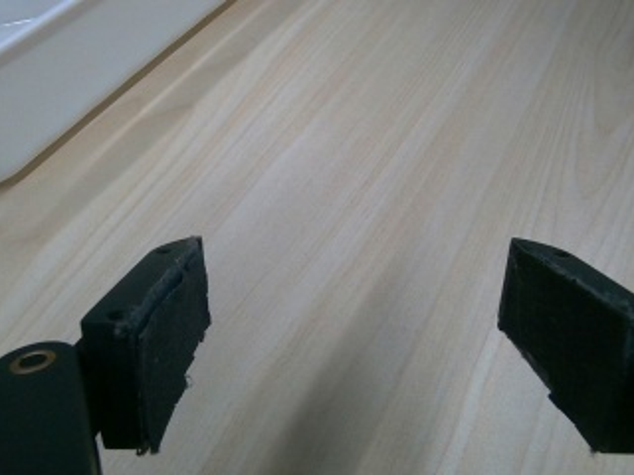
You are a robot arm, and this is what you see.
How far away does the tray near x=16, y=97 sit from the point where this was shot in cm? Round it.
Somewhere near 14 cm.
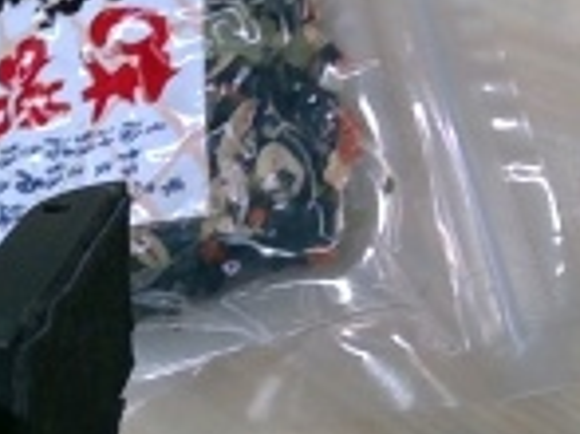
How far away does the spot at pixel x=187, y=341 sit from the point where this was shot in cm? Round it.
Somewhere near 17 cm.
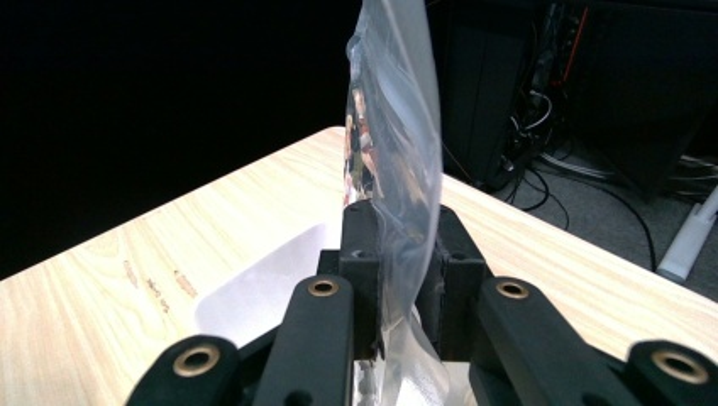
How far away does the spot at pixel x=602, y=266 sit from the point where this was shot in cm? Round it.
Somewhere near 35 cm.
